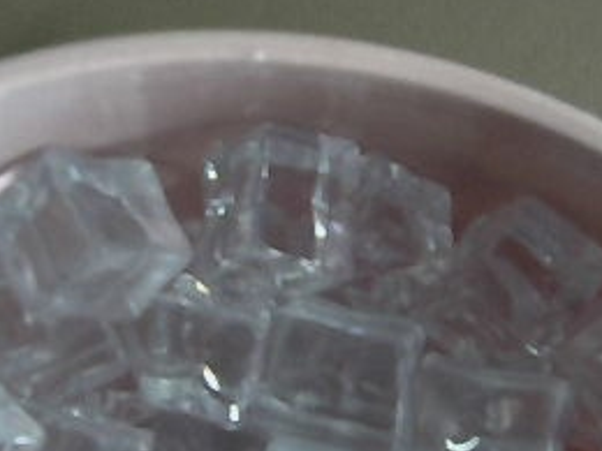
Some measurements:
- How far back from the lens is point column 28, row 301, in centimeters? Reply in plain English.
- The distance between the lens and point column 28, row 301 is 17.3 cm.
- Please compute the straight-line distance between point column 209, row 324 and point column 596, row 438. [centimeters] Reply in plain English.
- The direct distance between point column 209, row 324 and point column 596, row 438 works out to 6.6 cm.
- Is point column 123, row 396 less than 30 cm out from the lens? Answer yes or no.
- yes
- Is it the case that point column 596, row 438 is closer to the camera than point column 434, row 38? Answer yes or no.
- yes
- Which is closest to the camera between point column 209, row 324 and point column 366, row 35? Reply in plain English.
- Of point column 209, row 324 and point column 366, row 35, the lower depth value goes to point column 209, row 324.
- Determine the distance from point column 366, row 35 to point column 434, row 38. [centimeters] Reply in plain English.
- The estimated distance from point column 434, row 38 to point column 366, row 35 is 1.4 cm.
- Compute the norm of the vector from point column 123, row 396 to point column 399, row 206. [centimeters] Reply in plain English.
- As the crow flies, point column 123, row 396 to point column 399, row 206 is 5.6 cm.
